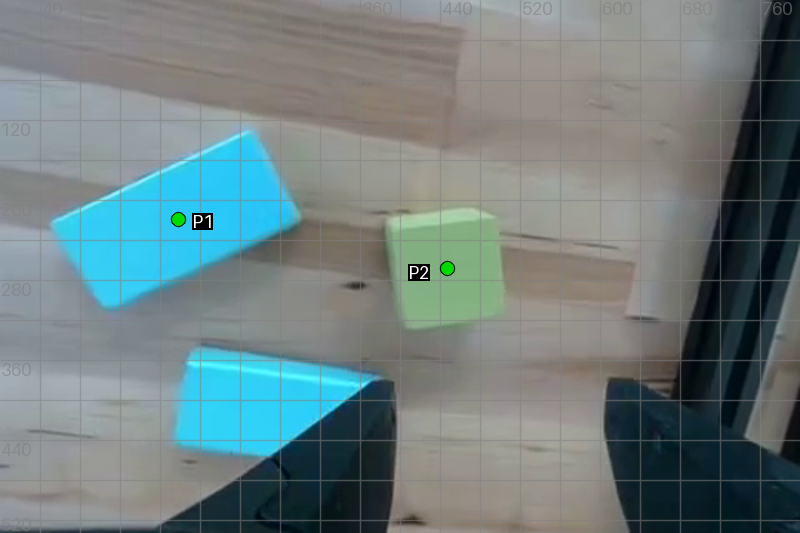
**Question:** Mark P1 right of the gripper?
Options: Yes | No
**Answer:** No

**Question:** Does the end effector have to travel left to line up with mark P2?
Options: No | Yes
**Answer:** Yes

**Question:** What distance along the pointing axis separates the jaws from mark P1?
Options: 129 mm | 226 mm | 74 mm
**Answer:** 74 mm

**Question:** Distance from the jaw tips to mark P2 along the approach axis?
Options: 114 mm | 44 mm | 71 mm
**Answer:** 71 mm

